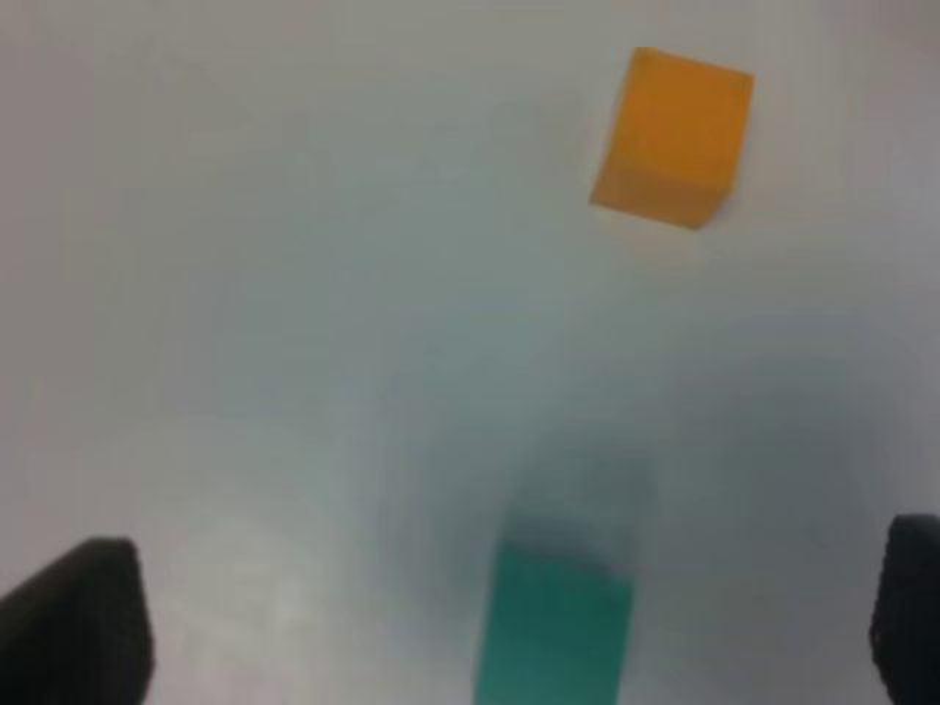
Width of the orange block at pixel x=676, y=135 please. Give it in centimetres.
4.1 centimetres
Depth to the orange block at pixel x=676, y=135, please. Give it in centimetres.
28.4 centimetres
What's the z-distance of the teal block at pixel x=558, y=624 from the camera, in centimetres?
26.0 centimetres
